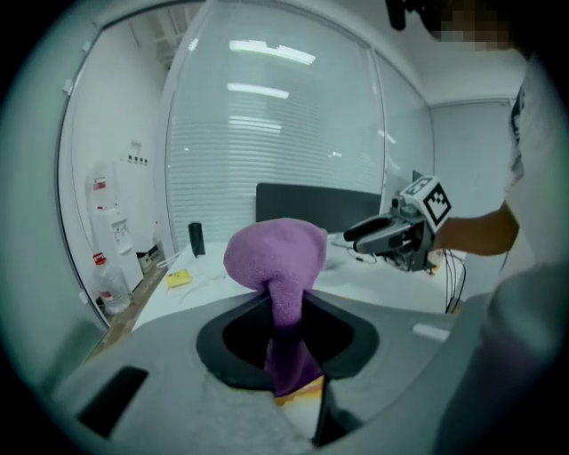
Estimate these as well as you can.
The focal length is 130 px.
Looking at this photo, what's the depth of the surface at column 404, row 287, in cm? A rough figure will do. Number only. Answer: 29
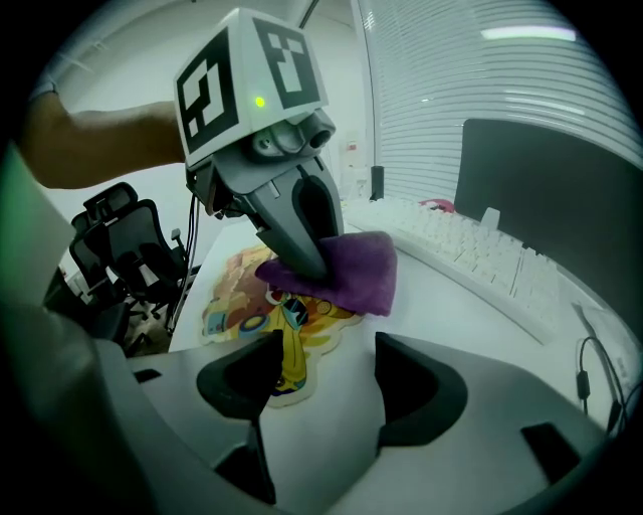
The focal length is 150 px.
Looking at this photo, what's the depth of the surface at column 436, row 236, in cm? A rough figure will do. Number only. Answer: 18
